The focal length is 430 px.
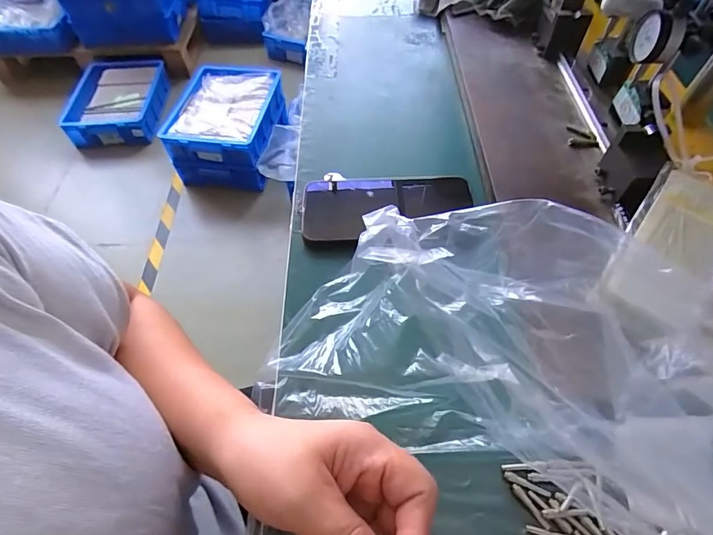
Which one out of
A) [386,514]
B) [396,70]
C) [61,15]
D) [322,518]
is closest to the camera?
[322,518]

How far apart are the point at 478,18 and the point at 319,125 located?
0.28 metres

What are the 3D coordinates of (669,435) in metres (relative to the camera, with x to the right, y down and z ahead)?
(0.196, 0.105, 0.266)

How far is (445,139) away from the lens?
458 millimetres

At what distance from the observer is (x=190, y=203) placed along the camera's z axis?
1.50 metres

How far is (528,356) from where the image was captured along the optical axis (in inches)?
9.61

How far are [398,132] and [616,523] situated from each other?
1.273 feet

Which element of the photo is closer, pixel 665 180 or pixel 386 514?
pixel 386 514

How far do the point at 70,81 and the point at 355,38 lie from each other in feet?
6.74

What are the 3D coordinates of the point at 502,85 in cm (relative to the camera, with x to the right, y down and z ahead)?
(17.0, -21.2, 49.5)

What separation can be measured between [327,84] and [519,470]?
475 mm

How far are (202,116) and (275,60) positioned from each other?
77.8cm

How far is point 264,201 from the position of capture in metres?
1.47

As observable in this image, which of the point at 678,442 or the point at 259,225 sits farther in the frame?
the point at 259,225

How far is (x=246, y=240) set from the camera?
55.49 inches

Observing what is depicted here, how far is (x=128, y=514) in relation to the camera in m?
0.20

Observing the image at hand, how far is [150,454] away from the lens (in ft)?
0.77

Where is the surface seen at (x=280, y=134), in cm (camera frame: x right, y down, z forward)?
(-24.1, -42.2, 135.2)

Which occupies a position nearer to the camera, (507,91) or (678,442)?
(678,442)

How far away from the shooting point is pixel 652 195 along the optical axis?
1.133ft

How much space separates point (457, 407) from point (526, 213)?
14.5cm

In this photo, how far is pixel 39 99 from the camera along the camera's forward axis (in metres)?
2.10

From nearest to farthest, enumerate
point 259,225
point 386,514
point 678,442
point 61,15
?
point 386,514 → point 678,442 → point 259,225 → point 61,15
